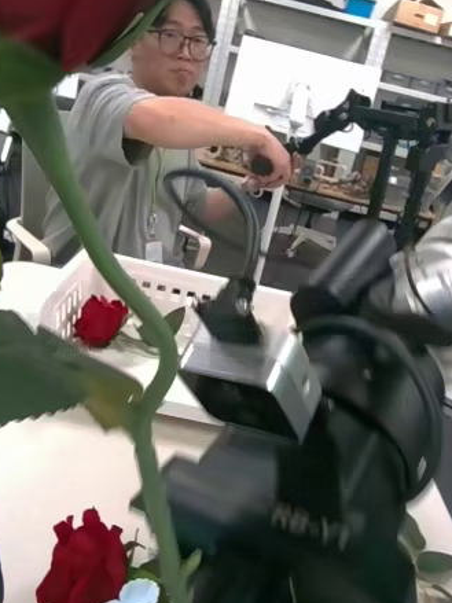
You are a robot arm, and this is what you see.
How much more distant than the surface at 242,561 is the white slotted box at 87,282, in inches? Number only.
24.8
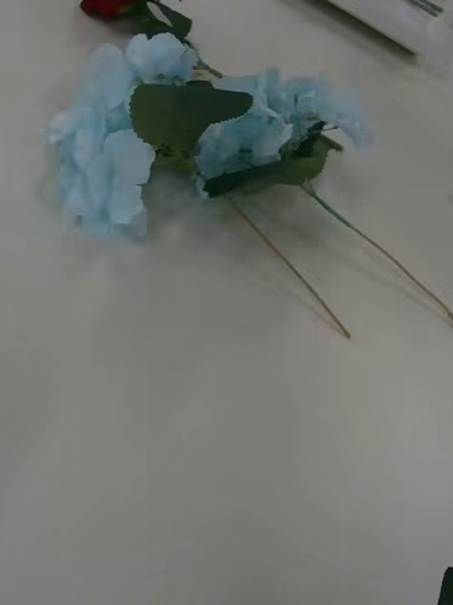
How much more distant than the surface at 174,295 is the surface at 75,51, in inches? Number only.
4.2
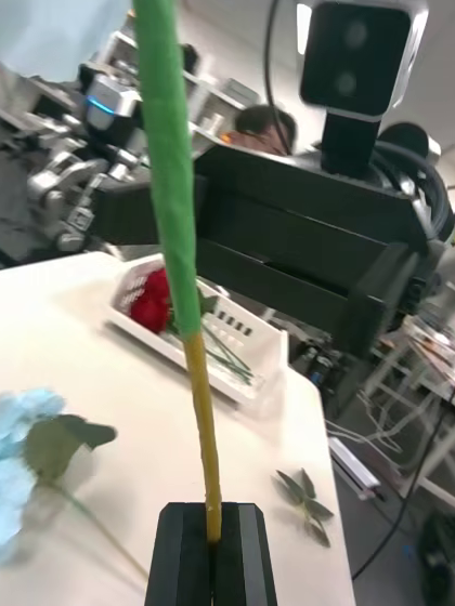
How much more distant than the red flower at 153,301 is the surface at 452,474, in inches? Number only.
88.9
